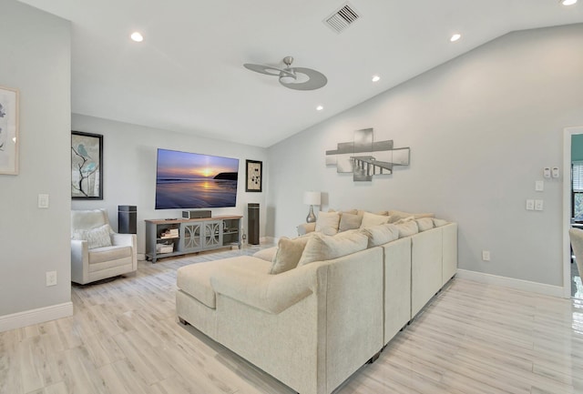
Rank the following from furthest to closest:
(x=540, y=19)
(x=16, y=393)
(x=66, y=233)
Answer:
(x=540, y=19) > (x=66, y=233) > (x=16, y=393)

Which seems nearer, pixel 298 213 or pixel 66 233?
pixel 66 233

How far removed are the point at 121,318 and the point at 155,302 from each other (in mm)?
425

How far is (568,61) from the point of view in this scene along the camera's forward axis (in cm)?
326

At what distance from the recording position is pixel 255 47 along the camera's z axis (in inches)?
126

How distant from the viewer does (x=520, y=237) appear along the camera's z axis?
354 centimetres

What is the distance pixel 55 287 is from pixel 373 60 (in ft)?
15.0

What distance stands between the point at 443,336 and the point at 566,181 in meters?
2.59

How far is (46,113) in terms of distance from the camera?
2545 millimetres

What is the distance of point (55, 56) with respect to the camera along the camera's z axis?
2.57 m

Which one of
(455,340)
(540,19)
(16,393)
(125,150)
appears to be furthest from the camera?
(125,150)

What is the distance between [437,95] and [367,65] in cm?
126

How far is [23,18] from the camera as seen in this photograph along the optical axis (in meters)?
2.41

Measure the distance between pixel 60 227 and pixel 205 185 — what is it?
298 centimetres

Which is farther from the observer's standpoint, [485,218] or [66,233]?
[485,218]

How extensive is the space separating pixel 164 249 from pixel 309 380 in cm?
401

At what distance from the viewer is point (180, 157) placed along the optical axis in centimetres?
509

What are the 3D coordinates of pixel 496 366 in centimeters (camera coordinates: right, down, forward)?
(145, 120, 191)

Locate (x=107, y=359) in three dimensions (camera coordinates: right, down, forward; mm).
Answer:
(-1311, 1164, 1918)

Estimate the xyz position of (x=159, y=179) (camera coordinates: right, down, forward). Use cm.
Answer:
(-237, -31, 484)

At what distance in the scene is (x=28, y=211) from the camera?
2463mm

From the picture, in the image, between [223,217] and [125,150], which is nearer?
[125,150]

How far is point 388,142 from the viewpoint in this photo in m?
4.71
